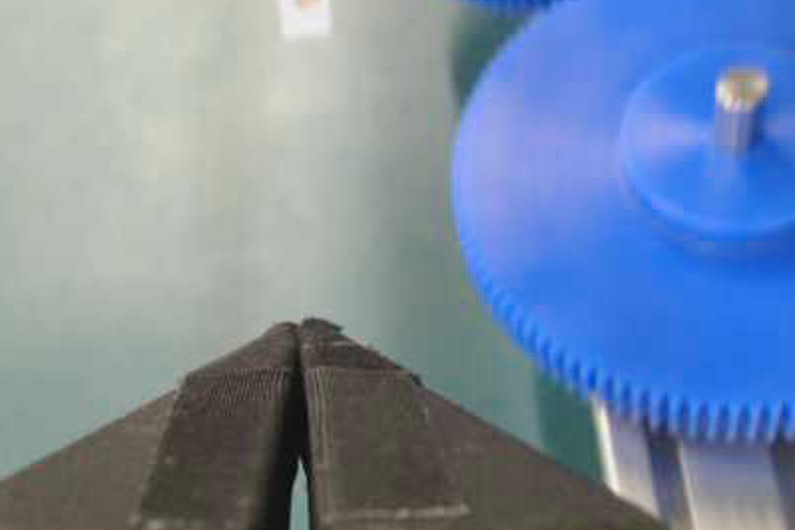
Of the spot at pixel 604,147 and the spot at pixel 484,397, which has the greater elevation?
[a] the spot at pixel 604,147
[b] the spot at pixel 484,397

a

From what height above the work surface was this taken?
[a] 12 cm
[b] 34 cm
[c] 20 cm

b

